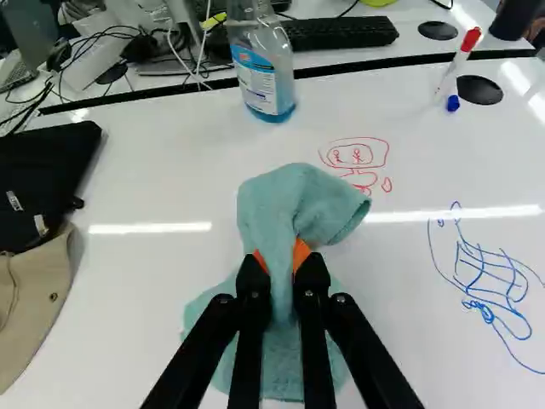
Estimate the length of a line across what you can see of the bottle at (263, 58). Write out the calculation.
Real size ≈ 9.2 cm
Endpoints: (235, 64), (291, 53)
Apparent size = sqrt((291 - 235)^2 + (64 - 53)^2) = 57 px
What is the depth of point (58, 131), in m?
0.380
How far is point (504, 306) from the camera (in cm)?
22.4
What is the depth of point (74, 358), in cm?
24.4
